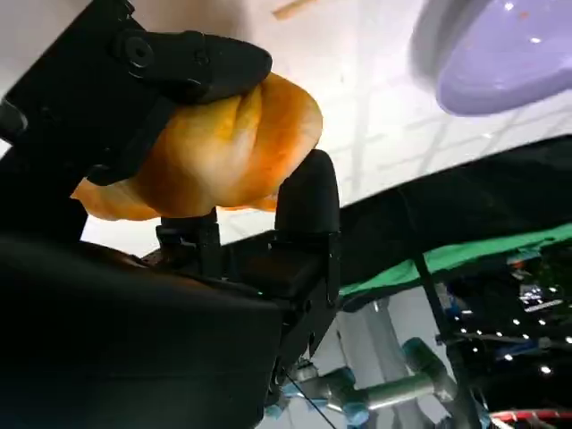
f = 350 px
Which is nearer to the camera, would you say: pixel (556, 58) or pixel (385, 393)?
pixel (556, 58)
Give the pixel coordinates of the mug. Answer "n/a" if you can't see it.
n/a
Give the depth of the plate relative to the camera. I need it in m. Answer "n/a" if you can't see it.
0.241
